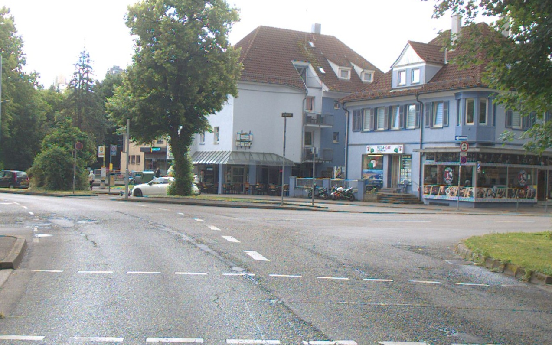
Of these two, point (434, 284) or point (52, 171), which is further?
point (52, 171)

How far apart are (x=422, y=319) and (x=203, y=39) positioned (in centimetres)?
3071

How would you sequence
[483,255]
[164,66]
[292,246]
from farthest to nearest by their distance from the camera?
[164,66] > [292,246] > [483,255]

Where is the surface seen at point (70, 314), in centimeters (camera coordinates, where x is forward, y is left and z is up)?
(713, 213, -140)

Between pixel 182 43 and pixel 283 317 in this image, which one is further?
pixel 182 43

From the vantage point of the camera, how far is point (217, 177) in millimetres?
63457

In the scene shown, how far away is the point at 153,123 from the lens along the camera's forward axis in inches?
1439

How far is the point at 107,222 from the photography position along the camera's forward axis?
761 inches

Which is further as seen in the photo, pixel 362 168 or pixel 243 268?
pixel 362 168

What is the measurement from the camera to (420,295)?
9205mm

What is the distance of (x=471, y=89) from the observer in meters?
44.3

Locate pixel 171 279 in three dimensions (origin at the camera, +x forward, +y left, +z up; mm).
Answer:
(9587, 1439, -1404)

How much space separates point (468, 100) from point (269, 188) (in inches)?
822

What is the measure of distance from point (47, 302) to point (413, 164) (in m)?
43.2

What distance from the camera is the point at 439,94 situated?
47215 mm

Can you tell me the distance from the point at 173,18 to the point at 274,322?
97.3ft

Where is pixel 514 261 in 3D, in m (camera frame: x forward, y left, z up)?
(12.37, -4.09, -1.45)

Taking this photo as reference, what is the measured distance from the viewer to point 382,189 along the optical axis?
168 ft

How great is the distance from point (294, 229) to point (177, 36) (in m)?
16.5

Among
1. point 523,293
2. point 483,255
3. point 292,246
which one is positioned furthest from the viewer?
point 292,246

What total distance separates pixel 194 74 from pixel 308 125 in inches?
890

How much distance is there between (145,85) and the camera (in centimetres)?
3579

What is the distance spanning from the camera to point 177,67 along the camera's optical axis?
3567 cm
